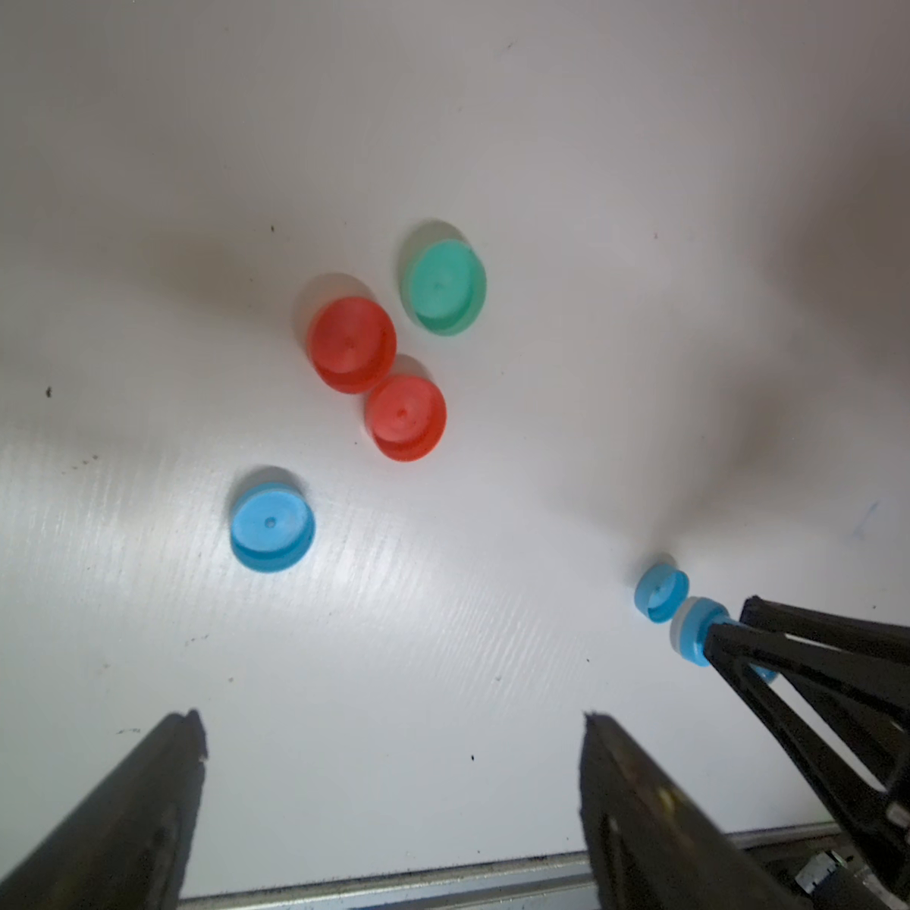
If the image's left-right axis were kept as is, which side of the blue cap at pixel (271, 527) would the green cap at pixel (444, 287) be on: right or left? right
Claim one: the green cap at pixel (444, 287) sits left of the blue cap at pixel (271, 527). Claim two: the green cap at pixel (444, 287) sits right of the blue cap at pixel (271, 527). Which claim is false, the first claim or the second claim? the first claim
